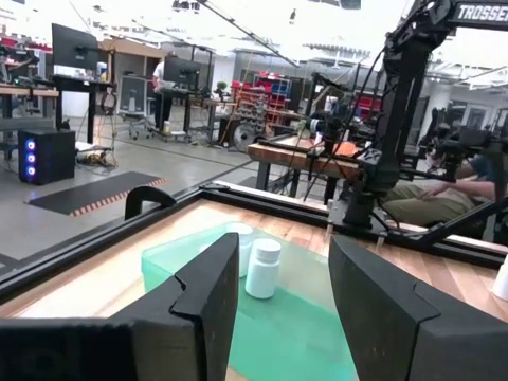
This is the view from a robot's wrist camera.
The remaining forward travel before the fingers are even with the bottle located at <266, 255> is 29.8 cm.
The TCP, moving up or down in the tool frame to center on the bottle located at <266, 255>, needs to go 17.5 cm down.
